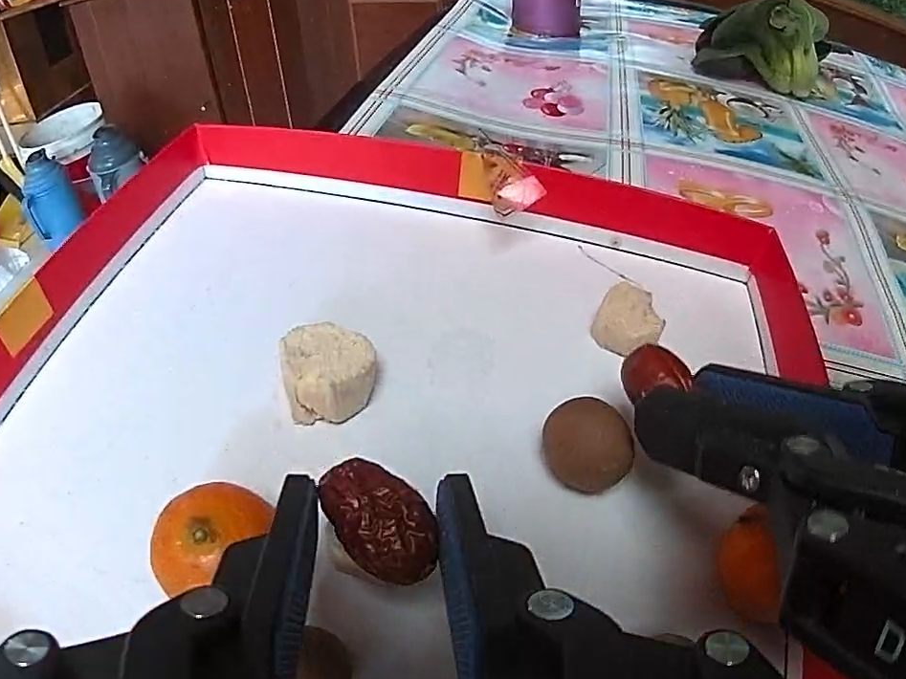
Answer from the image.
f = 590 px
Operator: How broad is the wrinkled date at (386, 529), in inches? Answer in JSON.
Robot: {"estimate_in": 0.7}
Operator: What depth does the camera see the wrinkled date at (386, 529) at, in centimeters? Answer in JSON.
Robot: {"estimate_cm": 11.4}
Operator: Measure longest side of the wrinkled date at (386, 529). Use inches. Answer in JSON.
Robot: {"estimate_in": 1.2}
